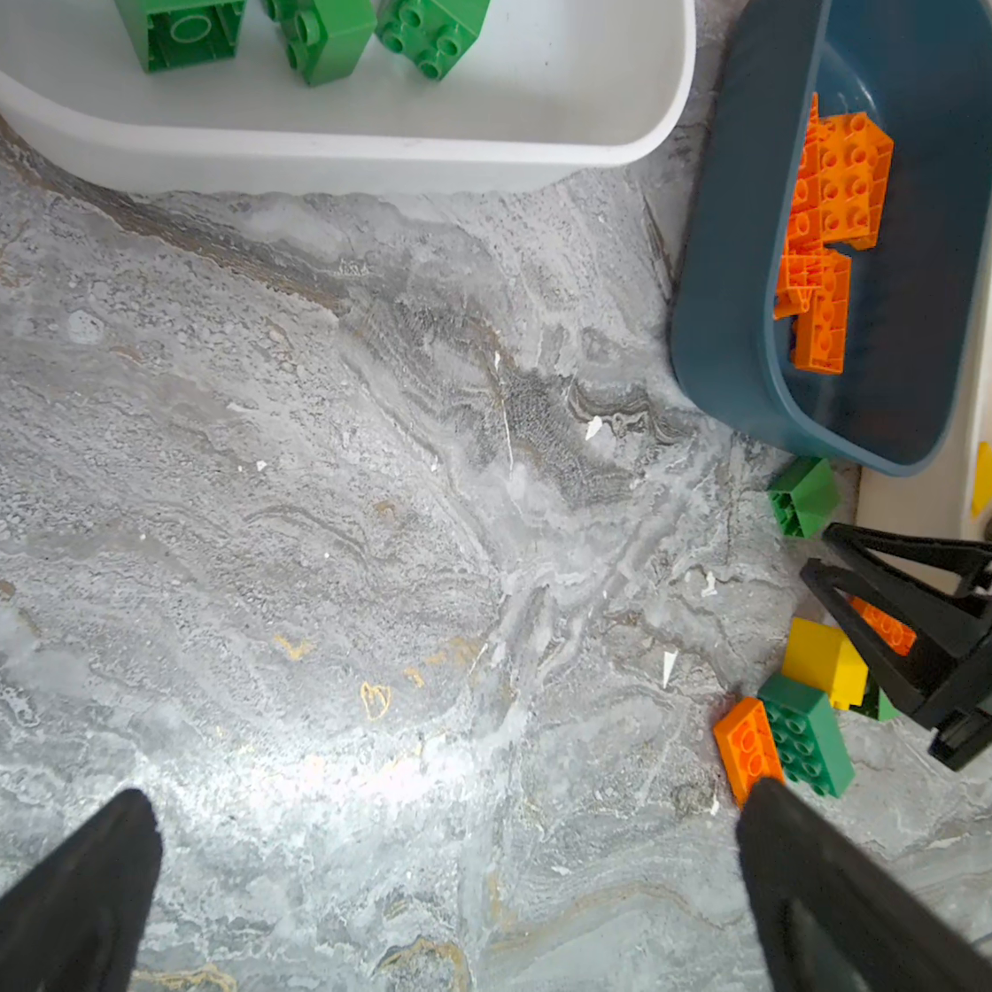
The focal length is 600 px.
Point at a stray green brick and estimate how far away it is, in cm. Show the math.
Location: (802, 499)
Endpoints: (772, 507), (839, 486)
Size in pixels = √((839 - 772)² + (507 - 486)²) = 70 px
Actual size ≈ 4.1 cm
Depth = focal length × actual size / size in pixels = 600 × 4.1 / 70 = 35.1 cm
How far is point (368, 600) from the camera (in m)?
0.245
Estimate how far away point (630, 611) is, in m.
0.310
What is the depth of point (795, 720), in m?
0.338
